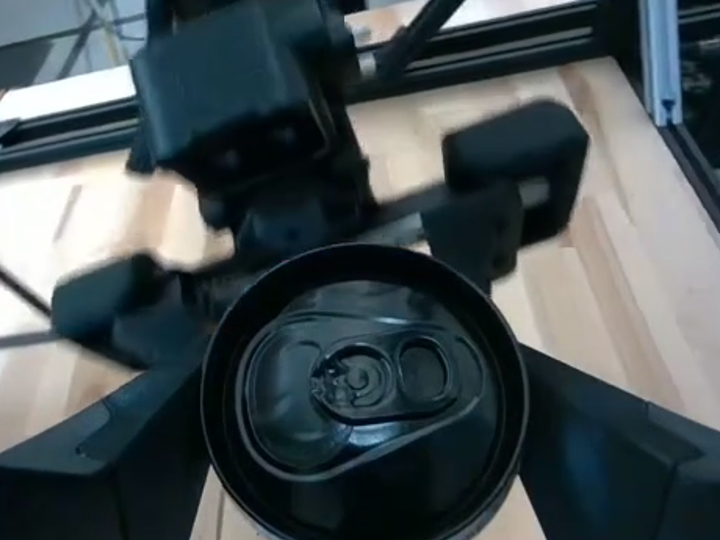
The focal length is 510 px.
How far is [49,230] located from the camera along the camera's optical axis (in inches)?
20.00

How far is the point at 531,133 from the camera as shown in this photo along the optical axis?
15.7 centimetres

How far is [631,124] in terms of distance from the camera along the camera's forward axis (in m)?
0.471

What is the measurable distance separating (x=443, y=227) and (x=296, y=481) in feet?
0.317

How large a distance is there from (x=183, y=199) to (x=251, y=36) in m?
0.400

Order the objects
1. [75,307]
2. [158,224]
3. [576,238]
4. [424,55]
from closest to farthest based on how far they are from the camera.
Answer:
1. [75,307]
2. [576,238]
3. [158,224]
4. [424,55]

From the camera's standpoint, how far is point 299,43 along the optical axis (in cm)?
13.8

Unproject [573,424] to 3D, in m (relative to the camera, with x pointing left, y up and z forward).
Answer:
(-0.032, -0.023, 0.079)

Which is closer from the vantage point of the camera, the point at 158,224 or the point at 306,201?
the point at 306,201

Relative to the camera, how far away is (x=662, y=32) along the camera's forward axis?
1.475 ft

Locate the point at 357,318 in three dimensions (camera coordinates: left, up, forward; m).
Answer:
(0.001, -0.009, 0.094)

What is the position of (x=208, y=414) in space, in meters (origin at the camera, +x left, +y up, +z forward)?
(0.026, -0.025, 0.085)

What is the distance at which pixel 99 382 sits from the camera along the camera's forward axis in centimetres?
39.5

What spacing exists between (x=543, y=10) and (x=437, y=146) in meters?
0.207

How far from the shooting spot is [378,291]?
98 mm

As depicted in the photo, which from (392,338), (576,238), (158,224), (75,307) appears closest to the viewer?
(392,338)

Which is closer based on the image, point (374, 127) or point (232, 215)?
point (232, 215)

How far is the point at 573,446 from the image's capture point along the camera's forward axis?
0.261 feet

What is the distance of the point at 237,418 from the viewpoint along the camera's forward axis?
0.086 m

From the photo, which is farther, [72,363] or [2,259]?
[2,259]

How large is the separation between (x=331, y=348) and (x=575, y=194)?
0.117 metres

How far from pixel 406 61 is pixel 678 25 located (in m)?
0.250

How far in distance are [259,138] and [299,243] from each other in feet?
0.140
